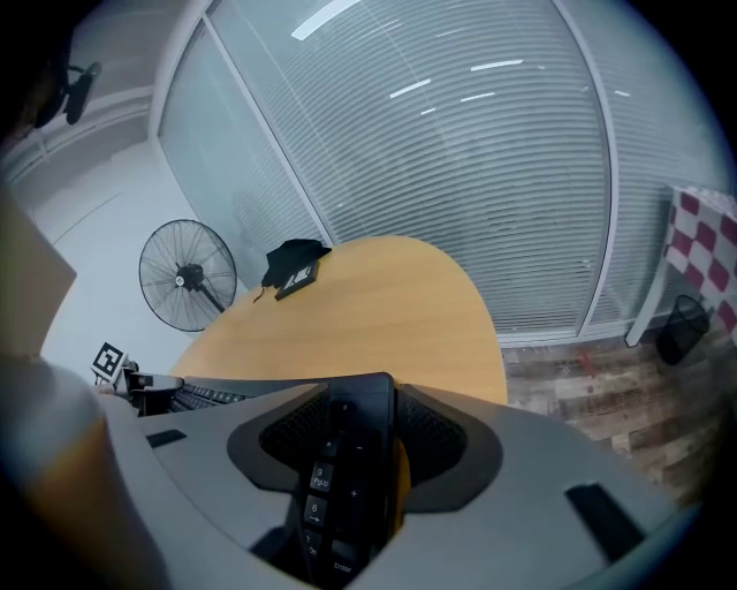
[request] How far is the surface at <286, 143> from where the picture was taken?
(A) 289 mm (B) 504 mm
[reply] (B) 504 mm
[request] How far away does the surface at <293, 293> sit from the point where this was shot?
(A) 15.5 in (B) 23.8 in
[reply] (A) 15.5 in
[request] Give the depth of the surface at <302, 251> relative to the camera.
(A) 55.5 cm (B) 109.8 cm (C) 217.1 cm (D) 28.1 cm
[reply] (A) 55.5 cm
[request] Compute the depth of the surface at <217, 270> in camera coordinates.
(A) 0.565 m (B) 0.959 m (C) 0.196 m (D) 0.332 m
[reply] (B) 0.959 m
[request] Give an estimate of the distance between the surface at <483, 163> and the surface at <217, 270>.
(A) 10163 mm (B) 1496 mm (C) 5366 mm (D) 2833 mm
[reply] (B) 1496 mm
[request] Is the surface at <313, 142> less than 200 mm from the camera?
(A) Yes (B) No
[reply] (B) No
